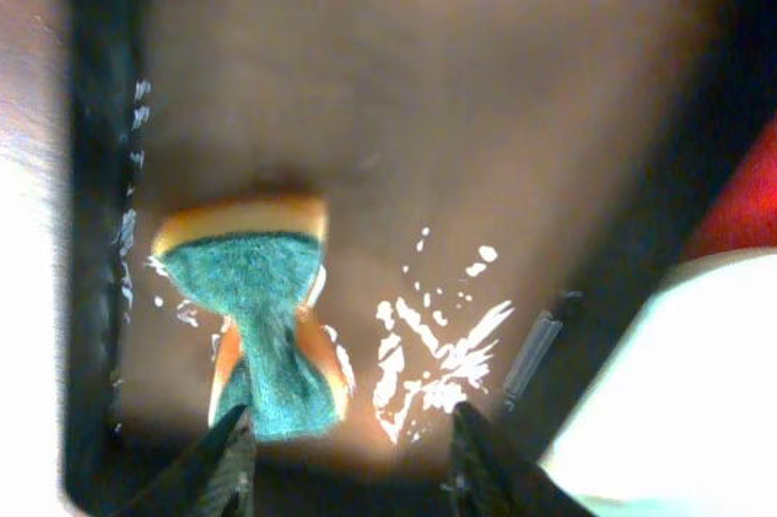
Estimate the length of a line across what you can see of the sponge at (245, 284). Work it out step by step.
Actual size ≈ 9.5 cm
Opposite edges: (236, 199), (264, 440)
Size in pixels = √((264 - 236)² + (440 - 199)²) = 243 px
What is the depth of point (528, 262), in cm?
18.9
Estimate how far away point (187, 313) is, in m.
0.188
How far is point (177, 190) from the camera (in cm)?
16.4
